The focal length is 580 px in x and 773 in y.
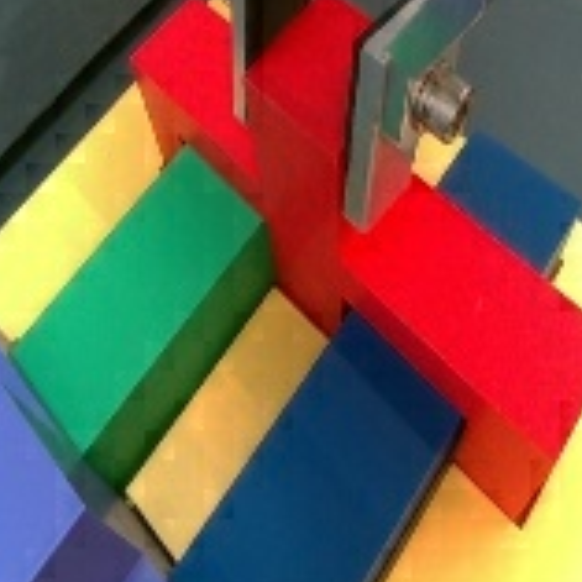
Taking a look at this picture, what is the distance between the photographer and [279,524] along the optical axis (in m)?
0.143

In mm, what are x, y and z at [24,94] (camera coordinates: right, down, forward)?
(-143, -79, 303)

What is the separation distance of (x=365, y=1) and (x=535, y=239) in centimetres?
19.5

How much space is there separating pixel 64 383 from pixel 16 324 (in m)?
0.054

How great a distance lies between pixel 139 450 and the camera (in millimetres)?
185

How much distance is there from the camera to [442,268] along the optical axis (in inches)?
5.95

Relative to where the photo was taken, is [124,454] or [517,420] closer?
[517,420]

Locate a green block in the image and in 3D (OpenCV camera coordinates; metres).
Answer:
(153, 298), at (-0.041, 0.002, 0.175)

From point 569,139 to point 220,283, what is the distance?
192 millimetres

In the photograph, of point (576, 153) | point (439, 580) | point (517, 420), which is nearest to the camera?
point (517, 420)

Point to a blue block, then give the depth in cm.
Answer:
(302,506), 14.4 cm

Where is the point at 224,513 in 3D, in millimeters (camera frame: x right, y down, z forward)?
(-17, 41, 145)

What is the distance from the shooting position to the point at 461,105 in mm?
106

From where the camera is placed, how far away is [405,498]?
0.141 m

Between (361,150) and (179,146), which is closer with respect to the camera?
(361,150)

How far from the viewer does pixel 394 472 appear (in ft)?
0.472

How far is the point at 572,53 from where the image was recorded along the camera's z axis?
29.6 centimetres

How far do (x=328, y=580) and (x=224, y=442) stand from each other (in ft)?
0.190

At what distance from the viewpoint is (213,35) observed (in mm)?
191
